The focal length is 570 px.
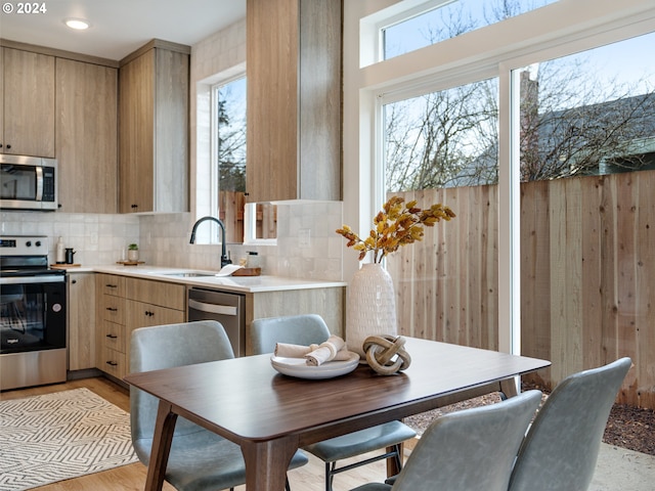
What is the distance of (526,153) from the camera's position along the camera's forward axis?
2637 mm

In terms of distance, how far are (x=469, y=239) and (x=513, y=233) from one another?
0.85 ft

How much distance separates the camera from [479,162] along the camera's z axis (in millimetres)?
2857

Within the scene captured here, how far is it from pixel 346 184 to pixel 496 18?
1223mm

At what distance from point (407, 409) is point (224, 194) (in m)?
3.54

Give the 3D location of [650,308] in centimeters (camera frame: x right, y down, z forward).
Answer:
(124, 24, 219)

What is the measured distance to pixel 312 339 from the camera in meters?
2.35

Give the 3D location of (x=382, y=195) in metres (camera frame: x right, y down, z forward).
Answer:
(0.33, -0.30, 3.42)

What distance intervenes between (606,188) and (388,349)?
4.23ft

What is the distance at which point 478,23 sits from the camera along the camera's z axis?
2879 millimetres

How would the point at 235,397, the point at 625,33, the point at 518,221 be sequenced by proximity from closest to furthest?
the point at 235,397
the point at 625,33
the point at 518,221

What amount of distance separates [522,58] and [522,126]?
0.31m

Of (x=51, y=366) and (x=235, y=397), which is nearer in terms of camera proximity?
(x=235, y=397)

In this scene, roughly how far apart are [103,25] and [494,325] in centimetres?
365

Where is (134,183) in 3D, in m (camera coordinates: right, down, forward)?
(-1.69, -0.54, 5.02)

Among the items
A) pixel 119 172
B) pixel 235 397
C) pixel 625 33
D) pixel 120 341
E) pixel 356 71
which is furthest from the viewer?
pixel 119 172

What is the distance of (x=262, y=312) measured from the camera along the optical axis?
3049mm

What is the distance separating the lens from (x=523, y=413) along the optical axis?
1.14m

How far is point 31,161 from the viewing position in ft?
15.6

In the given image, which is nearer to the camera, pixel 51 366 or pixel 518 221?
pixel 518 221

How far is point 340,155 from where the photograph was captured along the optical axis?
3.49m

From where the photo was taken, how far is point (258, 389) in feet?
4.95
